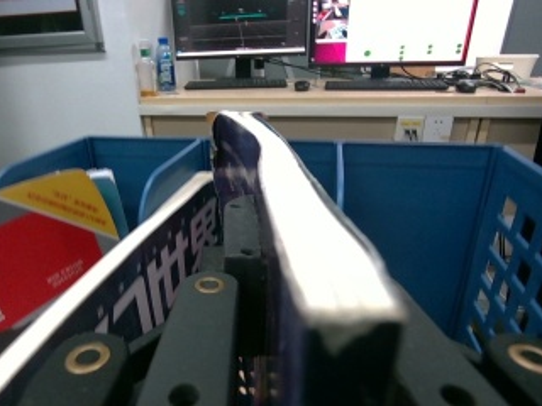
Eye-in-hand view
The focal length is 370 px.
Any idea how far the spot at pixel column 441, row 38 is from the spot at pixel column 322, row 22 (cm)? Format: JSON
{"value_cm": 46}
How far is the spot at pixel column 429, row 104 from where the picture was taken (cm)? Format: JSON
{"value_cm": 125}
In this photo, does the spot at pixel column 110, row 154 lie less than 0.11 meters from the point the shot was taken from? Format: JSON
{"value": false}
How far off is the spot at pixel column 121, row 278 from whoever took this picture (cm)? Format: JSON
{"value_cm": 12}
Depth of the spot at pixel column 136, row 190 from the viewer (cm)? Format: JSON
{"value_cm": 24}
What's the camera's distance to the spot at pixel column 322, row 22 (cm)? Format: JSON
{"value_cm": 152}
